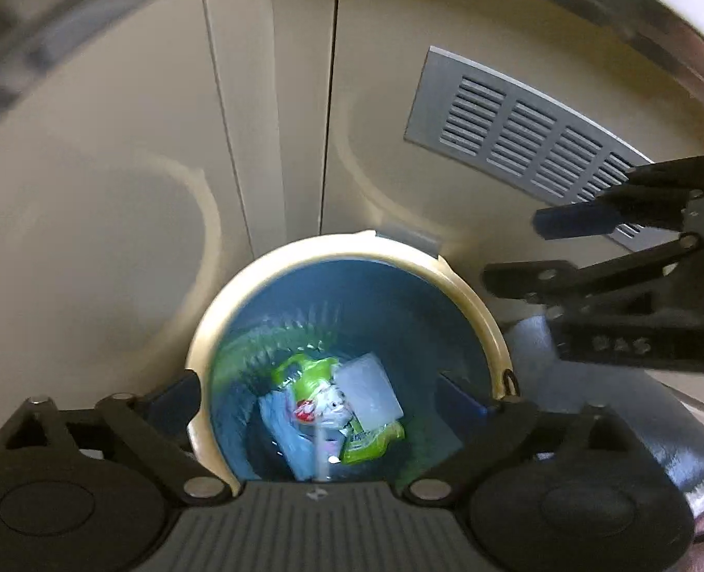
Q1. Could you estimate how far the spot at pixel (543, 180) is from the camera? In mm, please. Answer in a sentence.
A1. Measured from the camera, the spot at pixel (543, 180) is 259mm away.

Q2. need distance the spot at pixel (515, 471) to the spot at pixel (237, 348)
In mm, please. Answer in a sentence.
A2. As the crow flies, the spot at pixel (515, 471) to the spot at pixel (237, 348) is 319mm.

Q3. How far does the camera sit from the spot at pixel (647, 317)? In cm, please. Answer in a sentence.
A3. The spot at pixel (647, 317) is at a depth of 9.0cm.

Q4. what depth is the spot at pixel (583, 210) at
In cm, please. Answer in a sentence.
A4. The estimated depth of the spot at pixel (583, 210) from the camera is 15.8cm.

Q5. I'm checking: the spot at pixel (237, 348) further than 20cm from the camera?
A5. yep

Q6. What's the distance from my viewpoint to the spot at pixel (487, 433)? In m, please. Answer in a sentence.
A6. In camera coordinates, the spot at pixel (487, 433) has a depth of 0.081m.

